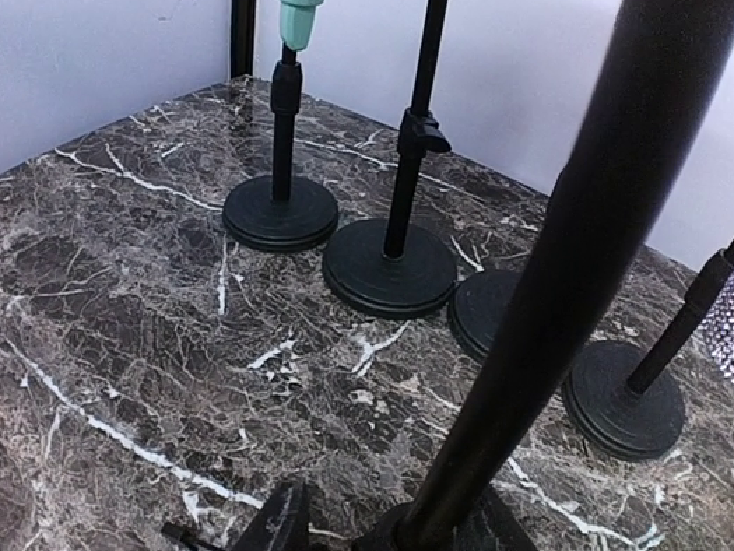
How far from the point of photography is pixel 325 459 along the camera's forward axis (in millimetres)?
275

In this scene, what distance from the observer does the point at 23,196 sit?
42.0 centimetres

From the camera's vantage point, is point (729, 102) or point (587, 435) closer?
point (587, 435)

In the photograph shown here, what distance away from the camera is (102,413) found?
0.270 meters

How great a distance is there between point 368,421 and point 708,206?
464 mm

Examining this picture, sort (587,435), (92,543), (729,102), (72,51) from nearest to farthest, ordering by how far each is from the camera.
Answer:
(92,543) → (587,435) → (729,102) → (72,51)

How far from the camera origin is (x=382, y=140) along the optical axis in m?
0.595

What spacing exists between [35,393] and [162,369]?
9.6 centimetres

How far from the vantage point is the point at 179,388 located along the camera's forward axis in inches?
11.64

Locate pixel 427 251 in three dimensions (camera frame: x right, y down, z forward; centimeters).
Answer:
(5.2, -2.1, 40.9)

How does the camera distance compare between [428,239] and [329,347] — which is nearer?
[329,347]

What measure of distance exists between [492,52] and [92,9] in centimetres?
51.7

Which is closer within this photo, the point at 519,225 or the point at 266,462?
the point at 266,462

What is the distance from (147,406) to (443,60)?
51.9cm

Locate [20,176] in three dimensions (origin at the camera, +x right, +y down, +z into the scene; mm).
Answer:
(-400, -109, 445)

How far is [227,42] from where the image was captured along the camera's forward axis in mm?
712

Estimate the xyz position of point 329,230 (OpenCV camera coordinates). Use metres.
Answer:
(-0.034, -0.041, 0.427)

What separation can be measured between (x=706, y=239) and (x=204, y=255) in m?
0.557

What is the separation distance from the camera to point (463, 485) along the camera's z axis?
0.072 m

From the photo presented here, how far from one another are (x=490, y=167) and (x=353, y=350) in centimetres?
37.4

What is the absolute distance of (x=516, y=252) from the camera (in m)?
0.455

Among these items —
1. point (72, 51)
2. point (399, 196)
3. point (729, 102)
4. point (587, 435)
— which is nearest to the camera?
point (587, 435)

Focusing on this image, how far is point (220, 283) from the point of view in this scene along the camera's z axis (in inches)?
14.69
